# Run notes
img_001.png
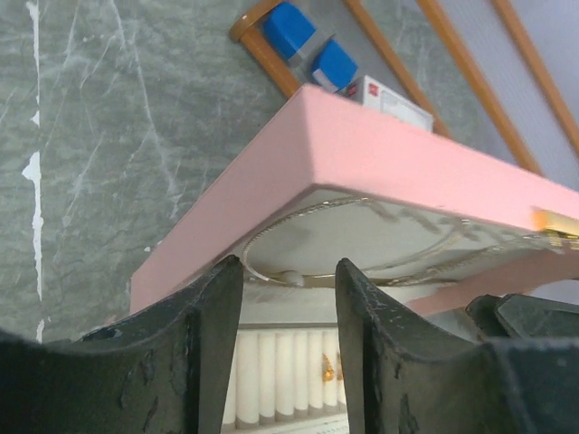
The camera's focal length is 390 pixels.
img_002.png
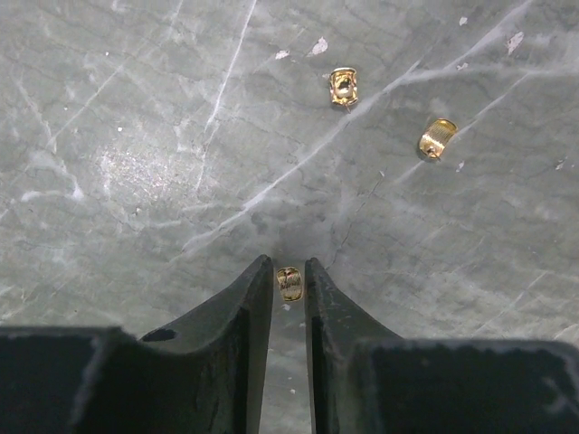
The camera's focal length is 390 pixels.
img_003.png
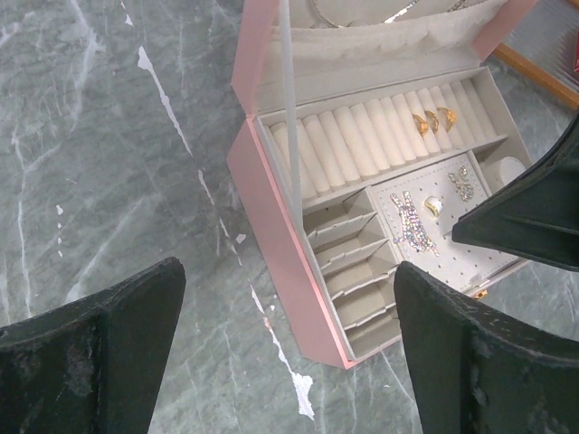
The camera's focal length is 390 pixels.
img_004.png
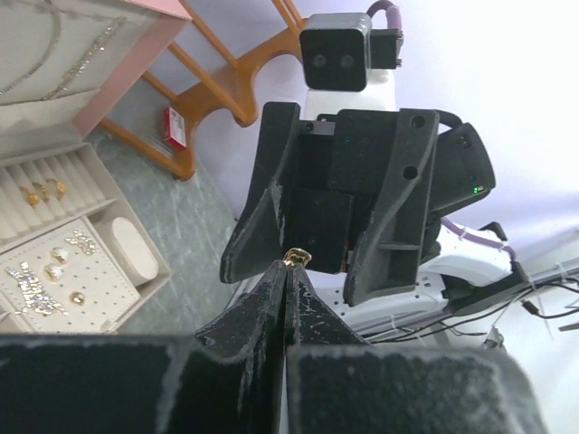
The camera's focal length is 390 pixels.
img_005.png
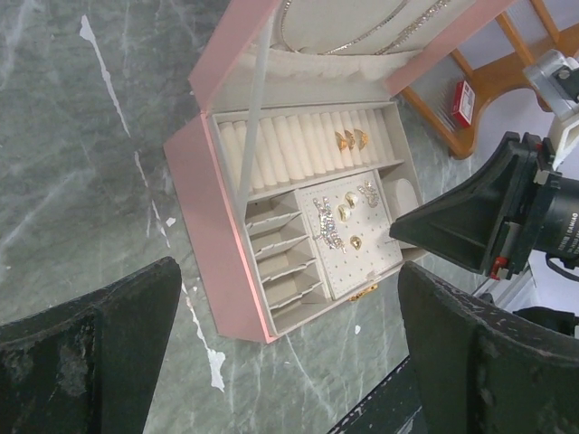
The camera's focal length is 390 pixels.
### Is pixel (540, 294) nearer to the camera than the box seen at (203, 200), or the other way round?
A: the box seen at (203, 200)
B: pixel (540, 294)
A

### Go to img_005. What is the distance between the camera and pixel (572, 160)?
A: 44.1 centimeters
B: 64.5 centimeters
B

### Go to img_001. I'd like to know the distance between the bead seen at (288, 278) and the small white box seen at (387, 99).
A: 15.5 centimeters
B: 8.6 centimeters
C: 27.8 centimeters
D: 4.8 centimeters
C

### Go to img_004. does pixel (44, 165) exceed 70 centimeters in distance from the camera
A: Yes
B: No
B

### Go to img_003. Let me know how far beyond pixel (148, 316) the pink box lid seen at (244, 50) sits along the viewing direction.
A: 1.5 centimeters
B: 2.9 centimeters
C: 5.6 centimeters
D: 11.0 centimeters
D

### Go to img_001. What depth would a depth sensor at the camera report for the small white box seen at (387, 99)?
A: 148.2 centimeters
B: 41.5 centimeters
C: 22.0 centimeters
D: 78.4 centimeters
B

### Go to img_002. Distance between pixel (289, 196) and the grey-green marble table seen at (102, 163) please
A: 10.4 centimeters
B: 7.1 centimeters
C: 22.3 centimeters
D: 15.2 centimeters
B

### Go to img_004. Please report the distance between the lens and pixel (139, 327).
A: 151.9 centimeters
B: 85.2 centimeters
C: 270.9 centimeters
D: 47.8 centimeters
D

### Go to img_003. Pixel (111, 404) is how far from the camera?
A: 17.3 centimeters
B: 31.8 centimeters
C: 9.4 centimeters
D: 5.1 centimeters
C

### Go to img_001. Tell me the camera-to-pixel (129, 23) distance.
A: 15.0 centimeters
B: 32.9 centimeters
B

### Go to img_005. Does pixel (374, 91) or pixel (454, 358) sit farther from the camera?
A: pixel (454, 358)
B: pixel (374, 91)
B

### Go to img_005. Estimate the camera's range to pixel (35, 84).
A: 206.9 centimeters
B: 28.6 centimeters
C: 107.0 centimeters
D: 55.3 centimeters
B

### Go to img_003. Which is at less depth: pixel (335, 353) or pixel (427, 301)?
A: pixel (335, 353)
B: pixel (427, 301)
B

